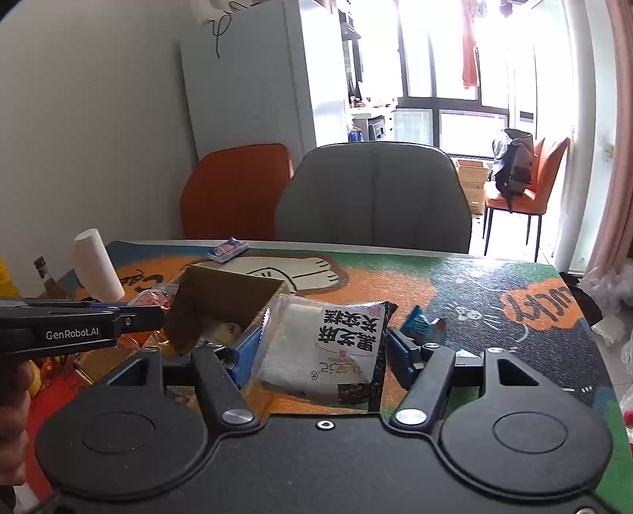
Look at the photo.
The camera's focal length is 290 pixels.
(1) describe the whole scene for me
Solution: a black gripper reaches over a table with a colorful cartoon cover, with a clear and black packet between its jaws and an open cardboard box nearby. an orange chair and a grey chair sit on the far side of the table, with a tall white cabinet or fridge behind them. off to the right, a backpack rests on another orange chair near bright windows and a pink curtain.
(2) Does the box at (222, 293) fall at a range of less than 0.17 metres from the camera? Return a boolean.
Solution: false
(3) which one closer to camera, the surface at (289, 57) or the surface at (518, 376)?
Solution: surface at (518, 376)
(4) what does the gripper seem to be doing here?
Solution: picking up a packaged item
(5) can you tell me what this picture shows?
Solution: a black gripper is at a packet with black and white packaging over a table with a colorful cartoon cover, with chairs and a bright window behind it.
